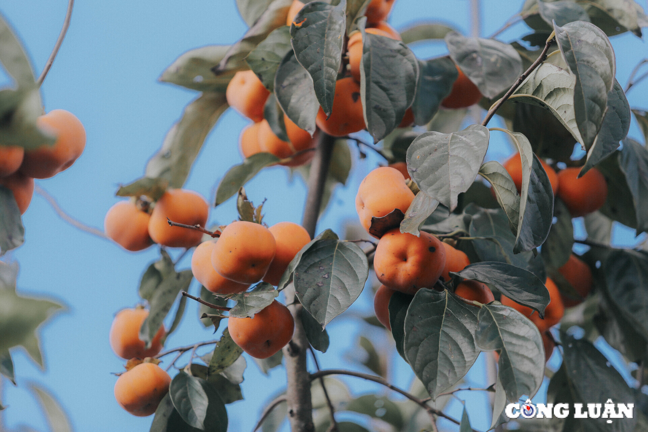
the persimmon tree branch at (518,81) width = 0.005 m.
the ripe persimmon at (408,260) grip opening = 0.065 m.
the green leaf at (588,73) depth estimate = 0.603 m.
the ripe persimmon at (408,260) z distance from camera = 0.702 m.
